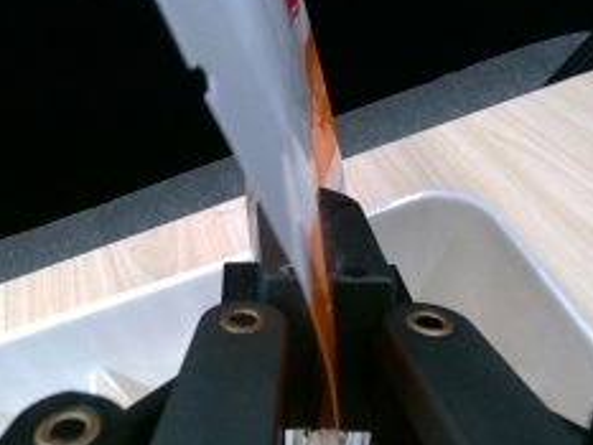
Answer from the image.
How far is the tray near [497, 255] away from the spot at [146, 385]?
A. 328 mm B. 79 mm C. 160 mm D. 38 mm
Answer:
C
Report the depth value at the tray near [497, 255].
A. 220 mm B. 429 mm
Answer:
A
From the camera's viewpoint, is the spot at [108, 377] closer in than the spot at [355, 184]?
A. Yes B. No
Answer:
A
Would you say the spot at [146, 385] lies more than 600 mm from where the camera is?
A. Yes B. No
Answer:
B
